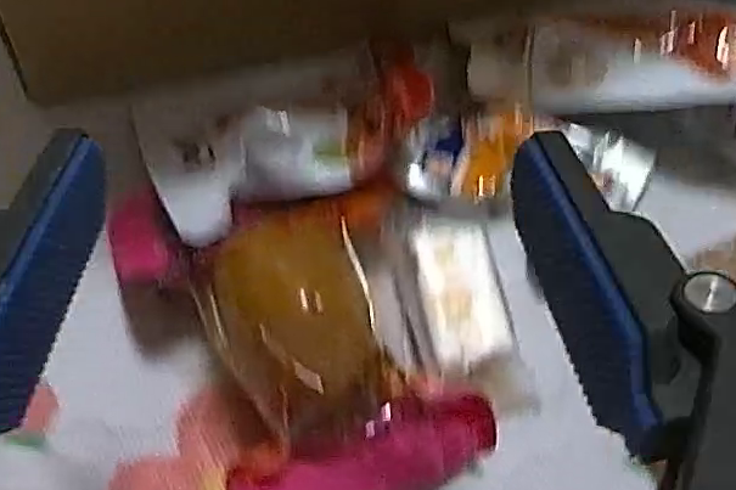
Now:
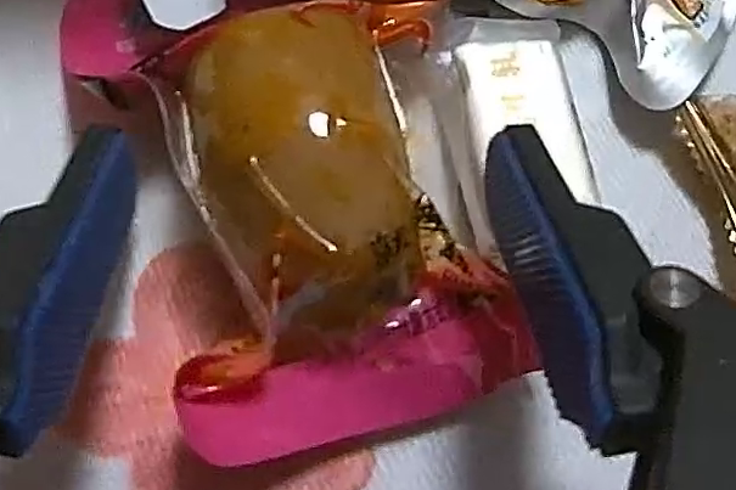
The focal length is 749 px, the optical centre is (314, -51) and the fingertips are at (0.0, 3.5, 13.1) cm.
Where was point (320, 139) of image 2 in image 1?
[306, 307]
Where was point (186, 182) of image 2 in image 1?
[218, 347]
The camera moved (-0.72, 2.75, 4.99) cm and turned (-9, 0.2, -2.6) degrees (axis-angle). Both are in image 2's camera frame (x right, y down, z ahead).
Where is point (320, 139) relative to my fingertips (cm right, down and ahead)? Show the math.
Same point in image 1: (306, 307)
Lens distortion: too large to triangulate
Depth by eye ≈ 10.8 cm
Right of the camera = (x − centre x) × depth ÷ focal length = (320 − 314) × 10.8 ÷ 749 = 0.1 cm
Down from the camera = (y − centre y) × depth ÷ focal length = (139 − (-51)) × 10.8 ÷ 749 = 2.7 cm
Offset = (right, down, depth) − fingertips = (0.1, 2.7, 10.8) − (0.0, 3.5, 13.1) = (0.1, -0.8, -2.3) cm
Between the fingers? maybe
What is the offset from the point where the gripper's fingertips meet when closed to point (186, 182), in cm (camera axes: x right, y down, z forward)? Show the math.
Same point in image 1: (218, 347)
Lens distortion: too large to triangulate
Depth by eye ≈ 11.8 cm
Right of the camera ≈ -2.1 cm
Down from the camera ≈ 3.8 cm
Offset = (right, down, depth) − fingertips = (-2.1, 3.8, 11.8) − (0.0, 3.5, 13.1) = (-2.1, 0.3, -1.3) cm
Between the fingers? maybe
